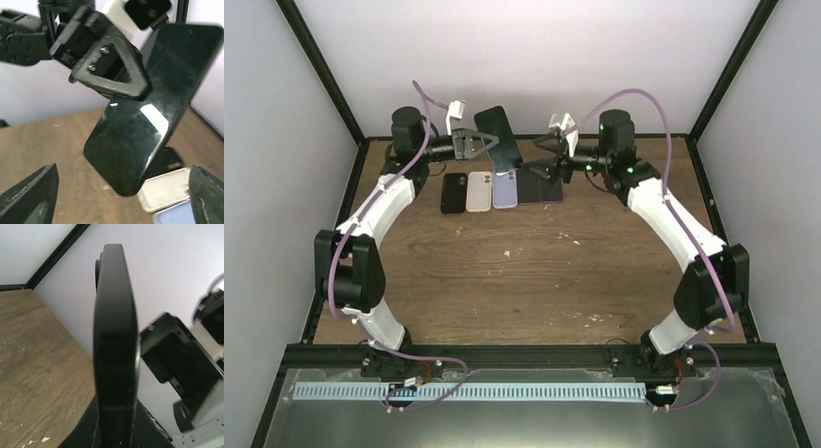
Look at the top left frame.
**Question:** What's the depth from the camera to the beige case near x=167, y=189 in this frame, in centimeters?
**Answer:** 43.1 centimeters

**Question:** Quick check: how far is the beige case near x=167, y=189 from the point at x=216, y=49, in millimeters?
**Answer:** 391 millimeters

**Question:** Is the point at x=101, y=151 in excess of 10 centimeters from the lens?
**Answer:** yes

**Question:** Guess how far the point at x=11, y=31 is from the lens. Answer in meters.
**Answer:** 0.236 meters

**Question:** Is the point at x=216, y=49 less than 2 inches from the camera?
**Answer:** no

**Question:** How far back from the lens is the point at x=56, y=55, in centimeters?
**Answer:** 18.8 centimeters

